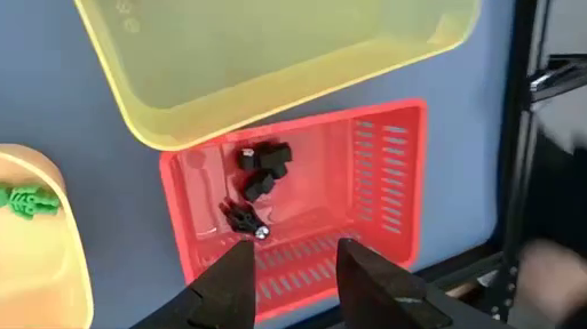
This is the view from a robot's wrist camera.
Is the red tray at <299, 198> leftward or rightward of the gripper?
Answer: Right.
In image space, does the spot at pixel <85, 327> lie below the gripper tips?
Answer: Yes.
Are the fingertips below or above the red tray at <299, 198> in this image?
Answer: Below.
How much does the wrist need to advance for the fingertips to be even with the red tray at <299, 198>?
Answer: Around 15 cm.
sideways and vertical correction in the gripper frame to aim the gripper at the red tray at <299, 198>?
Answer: Right 2 cm, down 4 cm.
